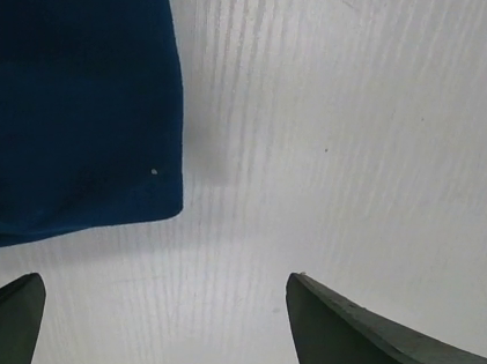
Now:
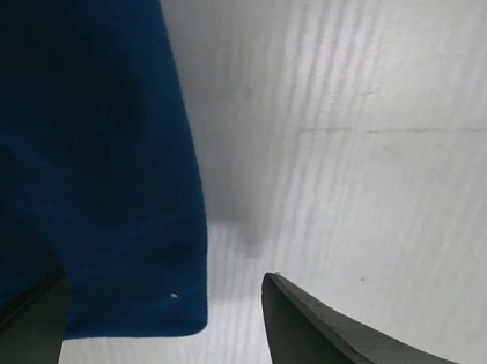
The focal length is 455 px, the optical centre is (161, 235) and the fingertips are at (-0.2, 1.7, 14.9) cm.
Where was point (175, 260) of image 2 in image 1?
[152, 129]
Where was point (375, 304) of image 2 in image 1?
[338, 177]
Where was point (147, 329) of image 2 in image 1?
[122, 215]
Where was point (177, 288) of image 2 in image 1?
[155, 164]
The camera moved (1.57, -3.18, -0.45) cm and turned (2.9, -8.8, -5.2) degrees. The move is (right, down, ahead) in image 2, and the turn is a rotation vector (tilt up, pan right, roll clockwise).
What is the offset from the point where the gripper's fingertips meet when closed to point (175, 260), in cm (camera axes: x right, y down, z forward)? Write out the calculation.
Match in image 1: (152, 129)
Lens distortion: small
Without the rotation = (152, 129) rotated by (-2.9, 8.8, 5.2) degrees = (231, 155)
Disparity in y = 155 − 260 = -105 px
Pixels from centre = 155 − 235 = -80 px
Depth = (focal length × move down − pixels from centre × move ahead) ÷ disparity = (455 × (-3.18) − (-80) × (-0.45)) ÷ (-105) = (-1446.9 − 36) ÷ (-105) = -1482.9 ÷ (-105) = 14.1 cm
Right of the camera = (x − centre x) × depth ÷ focal length = (175 − 161) × 14.1 ÷ 455 = 0.4 cm
Down from the camera = (y − centre y) × depth ÷ focal length = (260 − 235) × 14.1 ÷ 455 = 0.8 cm
Offset = (right, down, depth) − fingertips = (0.4, 0.8, 14.1) − (-0.2, 1.7, 14.9) = (0.6, -0.9, -0.8) cm
Between the fingers? maybe
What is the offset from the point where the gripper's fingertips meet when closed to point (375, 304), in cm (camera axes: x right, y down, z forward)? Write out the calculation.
Match in image 1: (338, 177)
Lens distortion: small
Without the rotation = (338, 177) rotated by (-2.9, 8.8, 5.2) degrees = (427, 217)
Disparity in y = 217 − 304 = -87 px
Pixels from centre = 217 − 235 = -18 px
Depth = (focal length × move down − pixels from centre × move ahead) ÷ disparity = (455 × (-3.18) − (-18) × (-0.45)) ÷ (-87) = (-1446.9 − 8.1) ÷ (-87) = -1455 ÷ (-87) = 16.7 cm
Right of the camera = (x − centre x) × depth ÷ focal length = (375 − 161) × 16.7 ÷ 455 = 7.9 cm
Down from the camera = (y − centre y) × depth ÷ focal length = (304 − 235) × 16.7 ÷ 455 = 2.5 cm
Offset = (right, down, depth) − fingertips = (7.9, 2.5, 16.7) − (-0.2, 1.7, 14.9) = (8.1, 0.8, 1.8) cm
Between the fingers? no
